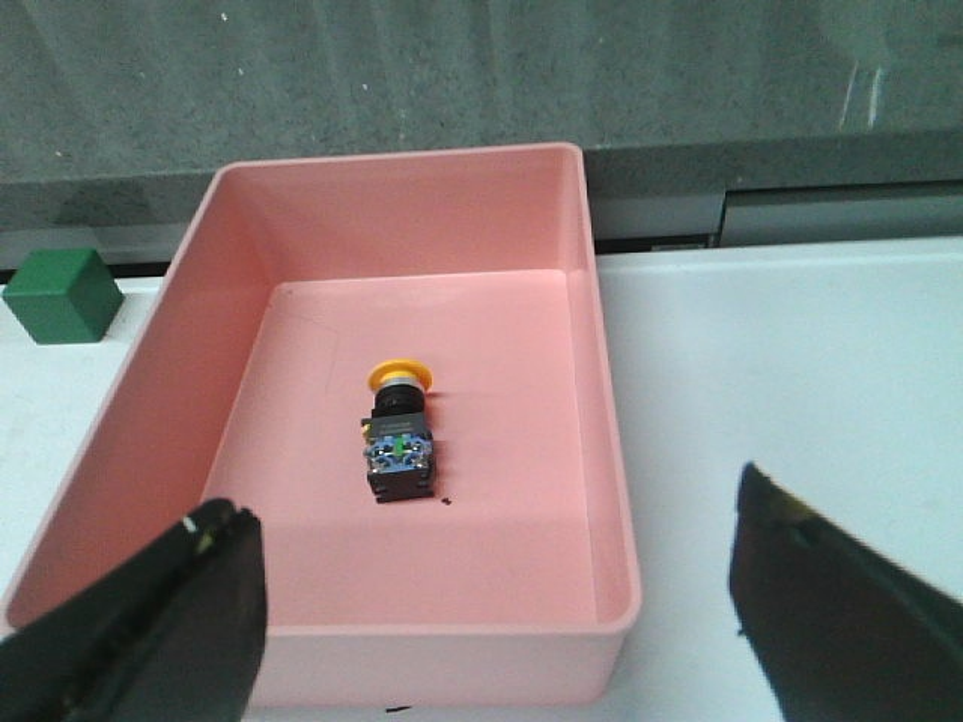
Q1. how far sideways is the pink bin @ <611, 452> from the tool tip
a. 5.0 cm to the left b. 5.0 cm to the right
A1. b

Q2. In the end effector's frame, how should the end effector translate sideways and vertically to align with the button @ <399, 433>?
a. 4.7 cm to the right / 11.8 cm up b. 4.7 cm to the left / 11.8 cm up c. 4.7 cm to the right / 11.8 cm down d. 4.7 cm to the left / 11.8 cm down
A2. d

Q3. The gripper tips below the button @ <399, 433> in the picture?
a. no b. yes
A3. b

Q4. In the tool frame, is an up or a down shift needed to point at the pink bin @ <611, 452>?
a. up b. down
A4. b

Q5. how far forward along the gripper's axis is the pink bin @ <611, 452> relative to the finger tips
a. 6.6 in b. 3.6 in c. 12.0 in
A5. a

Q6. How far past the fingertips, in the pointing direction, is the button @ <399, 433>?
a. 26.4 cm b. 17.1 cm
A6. a

